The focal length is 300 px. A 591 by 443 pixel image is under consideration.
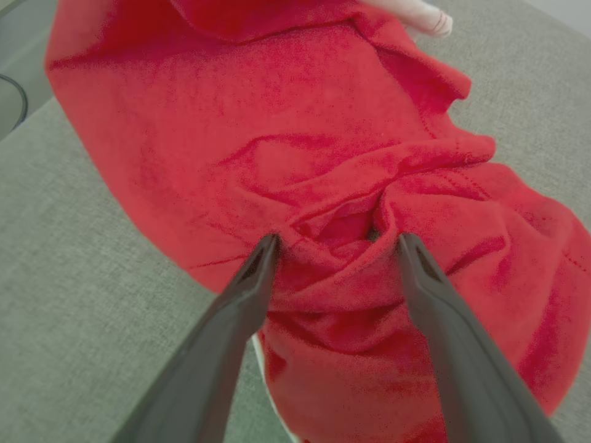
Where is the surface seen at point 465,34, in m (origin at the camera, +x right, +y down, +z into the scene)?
(0.109, -0.122, 0.177)

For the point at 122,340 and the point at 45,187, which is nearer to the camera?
the point at 122,340

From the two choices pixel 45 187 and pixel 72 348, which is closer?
pixel 72 348

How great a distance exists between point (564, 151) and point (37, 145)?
263mm

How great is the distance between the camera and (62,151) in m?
0.148

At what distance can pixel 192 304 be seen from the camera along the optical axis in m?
0.117

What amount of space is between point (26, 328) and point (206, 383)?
0.092 metres

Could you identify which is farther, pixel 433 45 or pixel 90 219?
pixel 433 45

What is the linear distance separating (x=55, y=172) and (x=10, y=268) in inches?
1.75

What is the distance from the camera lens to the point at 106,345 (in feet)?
0.359

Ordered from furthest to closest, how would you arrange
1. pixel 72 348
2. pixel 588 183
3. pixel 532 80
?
pixel 532 80 > pixel 588 183 > pixel 72 348

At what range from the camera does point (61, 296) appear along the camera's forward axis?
118 mm

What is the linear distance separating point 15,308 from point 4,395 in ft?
0.095

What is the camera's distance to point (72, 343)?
0.110m

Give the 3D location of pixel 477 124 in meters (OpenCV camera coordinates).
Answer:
(0.093, -0.050, 0.143)

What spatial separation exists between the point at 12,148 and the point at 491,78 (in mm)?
252

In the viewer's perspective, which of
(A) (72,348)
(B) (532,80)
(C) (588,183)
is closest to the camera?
(A) (72,348)

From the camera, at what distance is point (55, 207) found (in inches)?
5.32

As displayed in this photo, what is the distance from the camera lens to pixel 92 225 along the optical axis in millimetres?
131

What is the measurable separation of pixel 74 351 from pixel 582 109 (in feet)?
0.894

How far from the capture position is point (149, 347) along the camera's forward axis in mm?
108

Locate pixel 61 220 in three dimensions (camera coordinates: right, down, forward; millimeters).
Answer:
(-96, 0, 132)

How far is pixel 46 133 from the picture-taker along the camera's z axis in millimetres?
154
